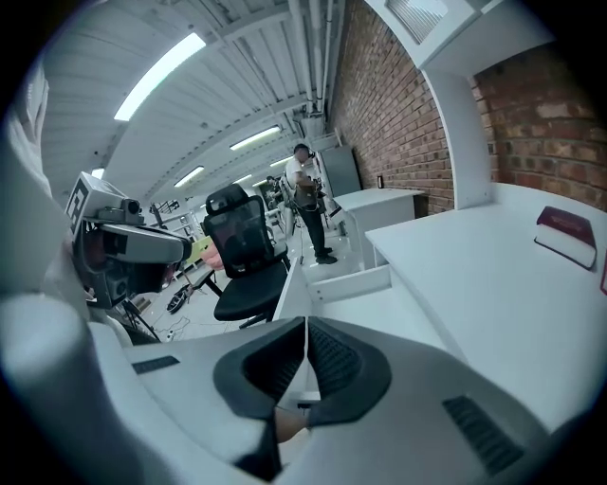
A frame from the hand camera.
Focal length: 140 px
which is nearer, point 231,140 or the drawer @ 346,283
Reply in plain English. Answer: The drawer @ 346,283 sits closer.
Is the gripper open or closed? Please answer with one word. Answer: Closed
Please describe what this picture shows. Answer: The picture shows a wide-angle view from a gripper in a workspace with a white desk, an open drawer, a black office chair, a brick wall and a person standing in the background.
Looking at this photo, is point 236,119 farther from the camera than point 197,301? Reply YES or NO. Answer: YES
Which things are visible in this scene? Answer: A white desk, an open drawer, a dark red book-like object, a black office chair, a standing person, ceiling lights and a brick wall are visible.
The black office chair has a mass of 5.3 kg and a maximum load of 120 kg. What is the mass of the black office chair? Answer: The mass of the black office chair is 5.3 kg.
